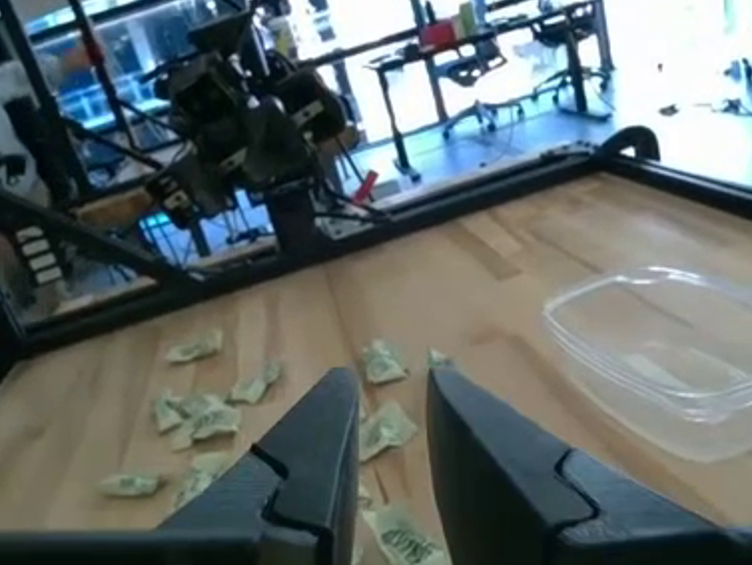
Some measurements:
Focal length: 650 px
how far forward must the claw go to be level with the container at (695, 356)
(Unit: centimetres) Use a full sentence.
The axial distance from the jaws to the container at (695, 356) is 25.6 cm.

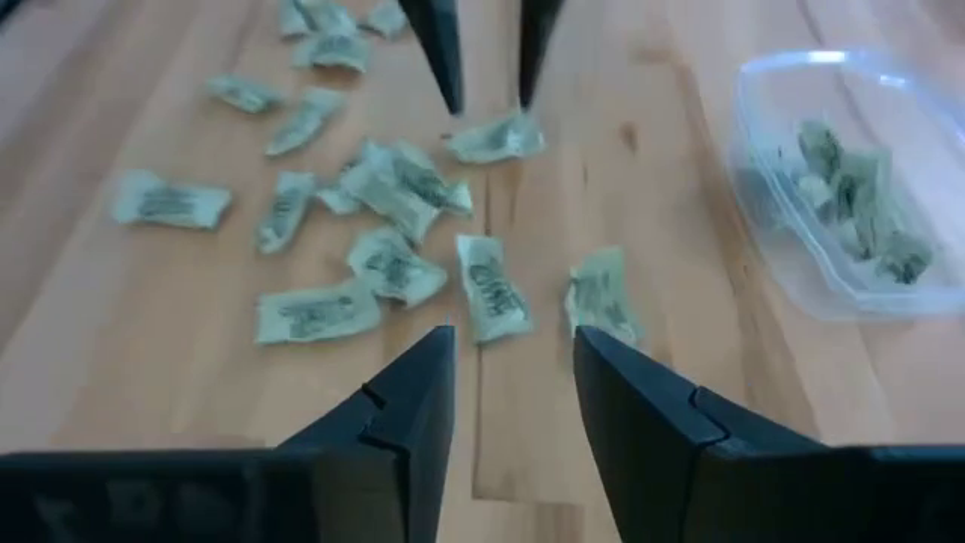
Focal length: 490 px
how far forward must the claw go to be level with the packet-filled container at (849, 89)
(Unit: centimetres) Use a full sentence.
The axial distance from the jaws to the packet-filled container at (849, 89) is 23.1 cm.

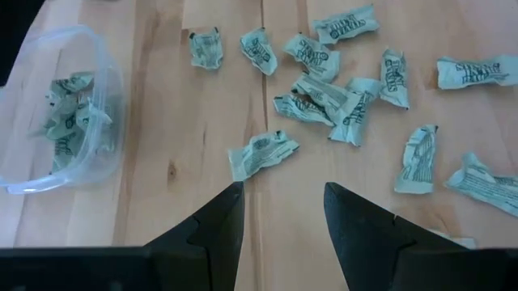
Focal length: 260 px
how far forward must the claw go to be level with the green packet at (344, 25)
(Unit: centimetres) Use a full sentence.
The axial distance from the jaws to the green packet at (344, 25) is 16.1 cm.

